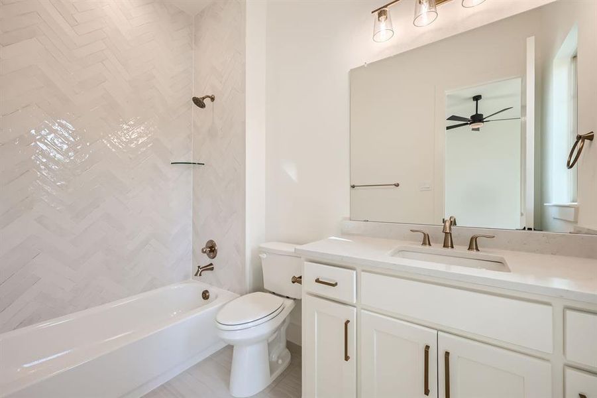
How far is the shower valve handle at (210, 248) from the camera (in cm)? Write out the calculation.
Edges: (216, 242), (206, 256)
Actual size ≈ 14.3 cm
Size in the image = √((216 − 206)² + (256 − 242)²) = 17 px
Focal length ≈ 240 px
Depth = focal length × actual size ÷ size in the image = 240 × 14.3 ÷ 17 = 201.9 cm
